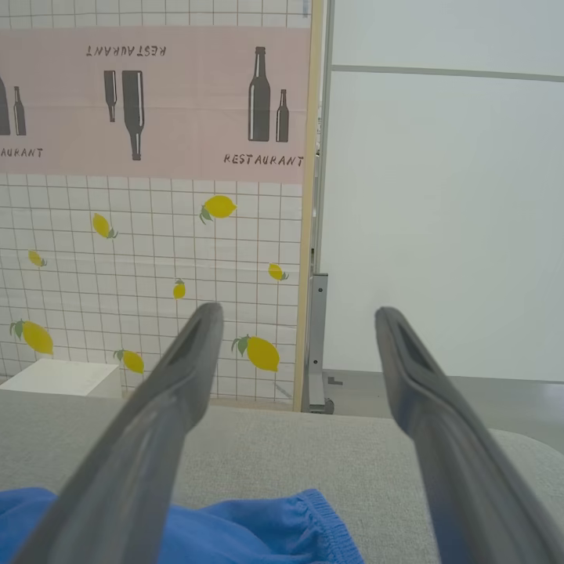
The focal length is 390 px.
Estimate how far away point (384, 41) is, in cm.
89.5
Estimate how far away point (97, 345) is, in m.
0.98
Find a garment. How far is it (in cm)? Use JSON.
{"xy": [244, 531], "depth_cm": 25.2}
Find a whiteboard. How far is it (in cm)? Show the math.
Pixel: (540, 204)
Edges: (541, 380), (557, 83)
Size in the image = √((557 - 541)² + (380 - 83)²) = 297 px
Physical size ≈ 76.3 cm
Depth = focal length × physical size / size in the image = 390 × 76.3 / 297 = 100.2 cm
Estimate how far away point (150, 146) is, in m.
0.84
